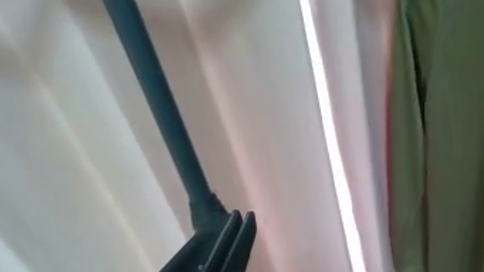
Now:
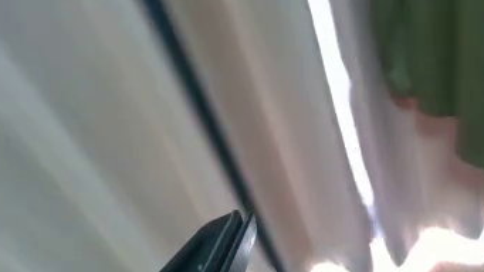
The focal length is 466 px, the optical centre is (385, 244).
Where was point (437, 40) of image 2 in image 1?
[458, 263]
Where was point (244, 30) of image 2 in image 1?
[281, 252]
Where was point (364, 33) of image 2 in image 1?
[388, 249]
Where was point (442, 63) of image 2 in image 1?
out of view
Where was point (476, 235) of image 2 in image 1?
out of view
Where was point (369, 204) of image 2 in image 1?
out of view
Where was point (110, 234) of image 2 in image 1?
out of view
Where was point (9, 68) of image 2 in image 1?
out of view
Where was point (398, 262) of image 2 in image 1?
out of view
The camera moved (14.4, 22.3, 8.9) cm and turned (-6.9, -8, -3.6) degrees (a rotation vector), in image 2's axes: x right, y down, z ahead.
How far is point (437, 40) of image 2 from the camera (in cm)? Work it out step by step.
In image 1: (458, 263)
Lens distortion: small
With the camera's turn undone = (458, 263) rotated by (6.9, 8, 3.6) degrees = (527, 213)
Parallax in y = 213 − 40 = 173 px
Pixels from centre = 213 − 244 = -31 px
Depth = (focal length × move down − pixels from centre × move ahead) / parallax = (466 × 22.3 − (-31) × 8.9) / 173 = (10391.8 − (-275.9)) / 173 = 10667.7 / 173 = 61.7 cm
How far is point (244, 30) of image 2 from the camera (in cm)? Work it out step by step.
In image 1: (281, 252)
Lens distortion: small
With the camera's turn undone = (281, 252) rotated by (6.9, 8, 3.6) degrees = (349, 192)
Parallax in y = 192 − 30 = 162 px
Pixels from centre = 192 − 244 = -52 px
Depth = (focal length × move down − pixels from centre × move ahead) / parallax = (466 × 22.3 − (-52) × 8.9) / 162 = (10391.8 − (-462.8)) / 162 = 10854.6 / 162 = 67.0 cm
